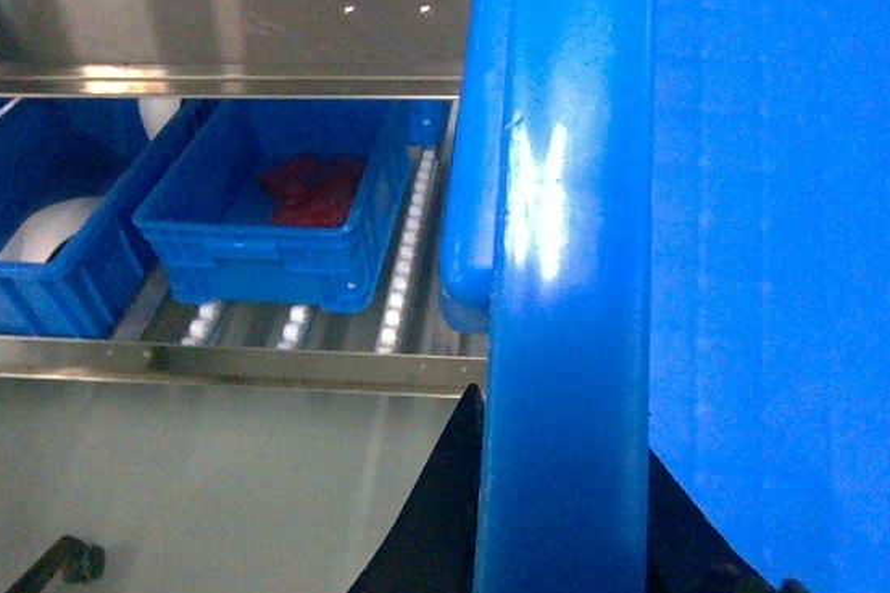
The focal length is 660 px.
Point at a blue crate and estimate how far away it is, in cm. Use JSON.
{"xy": [207, 186], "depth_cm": 106.3}
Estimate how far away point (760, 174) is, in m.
0.230
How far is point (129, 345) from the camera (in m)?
0.929
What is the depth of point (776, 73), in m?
0.237
